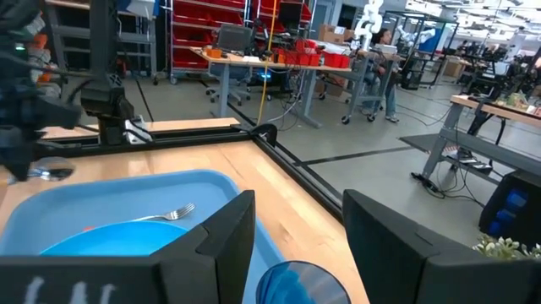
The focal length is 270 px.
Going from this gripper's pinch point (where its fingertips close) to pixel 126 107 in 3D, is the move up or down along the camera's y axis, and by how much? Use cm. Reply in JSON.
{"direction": "up", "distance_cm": 12.3}

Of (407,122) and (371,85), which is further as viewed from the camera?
(407,122)

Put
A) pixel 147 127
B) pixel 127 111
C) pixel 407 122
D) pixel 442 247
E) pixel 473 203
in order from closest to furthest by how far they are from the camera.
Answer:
pixel 442 247 → pixel 127 111 → pixel 147 127 → pixel 473 203 → pixel 407 122

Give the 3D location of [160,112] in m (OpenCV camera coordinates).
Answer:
(-1.210, -0.437, 2.957)

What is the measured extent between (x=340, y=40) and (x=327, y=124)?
1.108m

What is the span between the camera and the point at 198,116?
3.044m

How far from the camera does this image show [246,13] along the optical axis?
13.923 ft

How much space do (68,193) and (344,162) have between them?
2482 mm

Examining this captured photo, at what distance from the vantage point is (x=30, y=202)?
1.394 feet

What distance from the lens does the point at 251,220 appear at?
0.093 m

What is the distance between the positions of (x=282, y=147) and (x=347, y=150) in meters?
0.733

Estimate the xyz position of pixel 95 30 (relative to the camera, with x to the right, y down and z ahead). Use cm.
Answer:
(-35.1, -24.4, 53.9)

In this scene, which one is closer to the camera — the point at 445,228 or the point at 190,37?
the point at 445,228

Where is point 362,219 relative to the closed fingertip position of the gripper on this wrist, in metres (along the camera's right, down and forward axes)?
(0.018, 0.003, -0.023)

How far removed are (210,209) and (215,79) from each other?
4.366 m

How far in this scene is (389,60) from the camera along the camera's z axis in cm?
363.1

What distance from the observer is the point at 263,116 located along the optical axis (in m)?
3.431

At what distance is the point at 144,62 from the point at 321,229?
4.288 m

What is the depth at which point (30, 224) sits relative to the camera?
0.404 metres

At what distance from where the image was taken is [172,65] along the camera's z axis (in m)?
4.070

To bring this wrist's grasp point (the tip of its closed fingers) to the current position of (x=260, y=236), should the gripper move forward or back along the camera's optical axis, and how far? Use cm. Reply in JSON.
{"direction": "forward", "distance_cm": 33.5}

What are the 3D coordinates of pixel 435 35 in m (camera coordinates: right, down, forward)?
(2.864, -2.043, 4.714)

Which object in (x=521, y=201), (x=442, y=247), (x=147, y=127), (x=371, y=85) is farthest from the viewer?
(x=371, y=85)

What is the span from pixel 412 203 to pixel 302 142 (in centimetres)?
123.2

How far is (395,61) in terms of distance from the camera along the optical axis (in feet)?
11.903

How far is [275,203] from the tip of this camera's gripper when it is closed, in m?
0.457

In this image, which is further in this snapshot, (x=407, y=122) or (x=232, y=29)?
(x=407, y=122)
